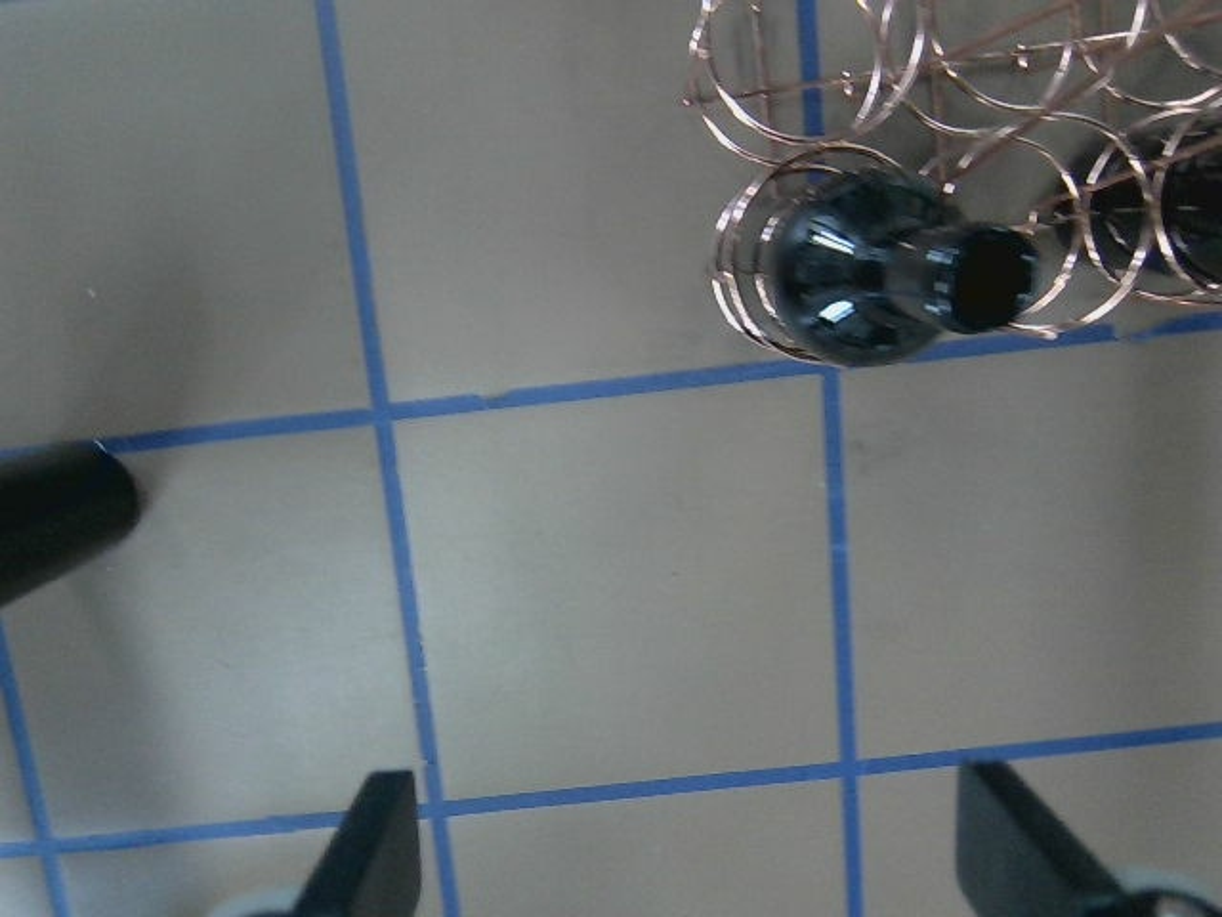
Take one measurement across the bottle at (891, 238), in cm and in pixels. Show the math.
Real size ≈ 6.3 cm
Opposite edges: (869, 170), (927, 344)
Apparent size = √((927 − 869)² + (344 − 170)²) = 183 px
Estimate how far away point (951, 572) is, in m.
0.495
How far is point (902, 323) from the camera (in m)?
0.300
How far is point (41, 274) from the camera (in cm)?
46.6
